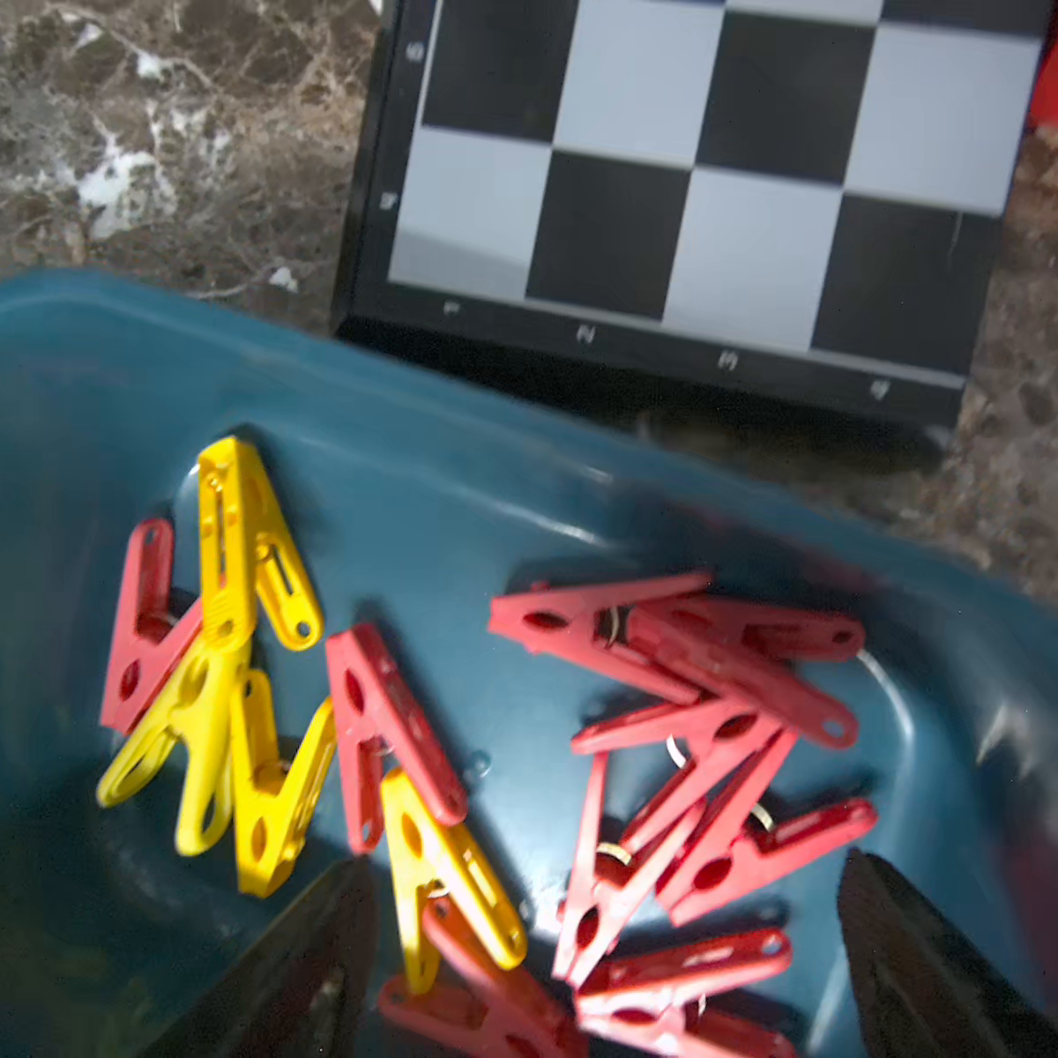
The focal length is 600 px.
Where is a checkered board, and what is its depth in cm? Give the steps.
Pixel: (687, 189)
Opposite edges: (373, 98), (1000, 215)
Apparent size = √((1000 - 373)² + (215 - 98)²) = 638 px
Actual size ≈ 13.9 cm
Depth = focal length · actual size / apparent size = 600 · 13.9 / 638 = 13.1 cm
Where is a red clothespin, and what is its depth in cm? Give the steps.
Pixel: (145, 651)
Opposite edges: (114, 622), (196, 635)
Apparent size = √((196 - 114)² + (635 - 622)²) = 83 px
Actual size ≈ 2.4 cm
Depth = focal length · actual size / apparent size = 600 · 2.4 / 83 = 17.3 cm
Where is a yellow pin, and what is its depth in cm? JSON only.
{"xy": [275, 795], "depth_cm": 16.1}
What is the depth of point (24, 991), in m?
0.140
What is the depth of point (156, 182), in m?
0.178
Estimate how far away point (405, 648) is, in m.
0.165
